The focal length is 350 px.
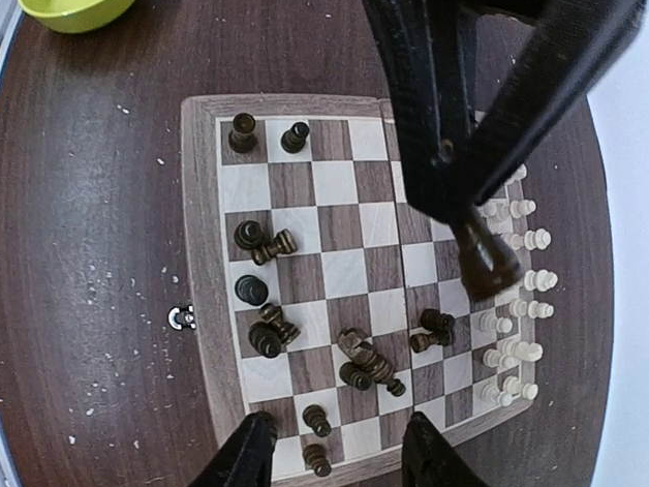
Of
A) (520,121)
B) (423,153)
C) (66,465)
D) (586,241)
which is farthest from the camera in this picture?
(586,241)

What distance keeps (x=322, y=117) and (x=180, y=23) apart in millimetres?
150

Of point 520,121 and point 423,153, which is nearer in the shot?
point 520,121

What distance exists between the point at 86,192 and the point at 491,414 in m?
0.372

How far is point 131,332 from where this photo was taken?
210mm

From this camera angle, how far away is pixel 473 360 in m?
0.260

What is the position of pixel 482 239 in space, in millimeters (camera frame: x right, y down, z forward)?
(42, -1, 87)

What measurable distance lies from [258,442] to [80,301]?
18.9 centimetres

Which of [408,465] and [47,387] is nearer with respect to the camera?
[408,465]

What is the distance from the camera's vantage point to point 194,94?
9.23 inches

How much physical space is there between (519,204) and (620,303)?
344mm

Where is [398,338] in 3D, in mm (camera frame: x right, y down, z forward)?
(52, 68, 240)

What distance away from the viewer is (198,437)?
0.712 feet

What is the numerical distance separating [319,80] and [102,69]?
177 millimetres

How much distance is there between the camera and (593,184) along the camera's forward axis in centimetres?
37.6

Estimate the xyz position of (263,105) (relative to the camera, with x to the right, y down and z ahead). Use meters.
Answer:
(-0.042, -0.093, 0.223)

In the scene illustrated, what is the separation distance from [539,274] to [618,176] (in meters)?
0.327

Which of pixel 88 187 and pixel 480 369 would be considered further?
pixel 480 369

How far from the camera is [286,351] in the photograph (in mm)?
217

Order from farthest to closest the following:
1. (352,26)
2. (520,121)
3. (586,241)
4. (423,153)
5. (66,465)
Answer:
(586,241) → (352,26) → (66,465) → (423,153) → (520,121)

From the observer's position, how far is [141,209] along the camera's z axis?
0.718 feet

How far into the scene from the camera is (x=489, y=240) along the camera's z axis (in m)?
0.087

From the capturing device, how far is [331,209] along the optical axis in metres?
0.233
